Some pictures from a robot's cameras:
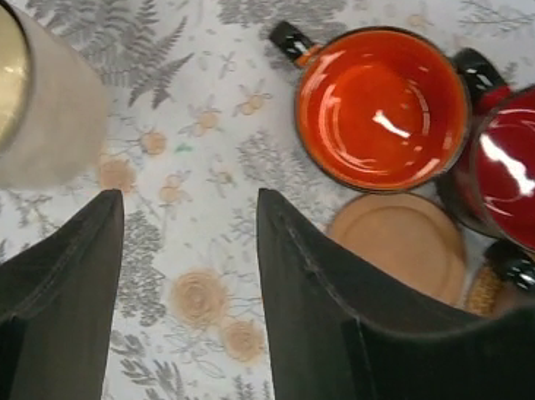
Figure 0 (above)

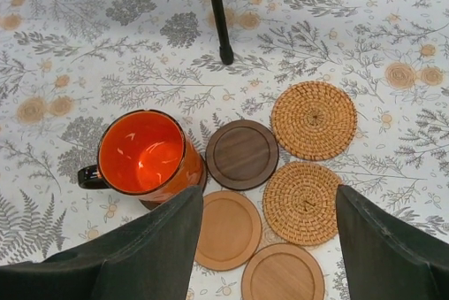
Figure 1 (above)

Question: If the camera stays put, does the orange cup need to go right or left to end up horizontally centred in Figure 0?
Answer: left

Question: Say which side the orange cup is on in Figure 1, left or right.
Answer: left

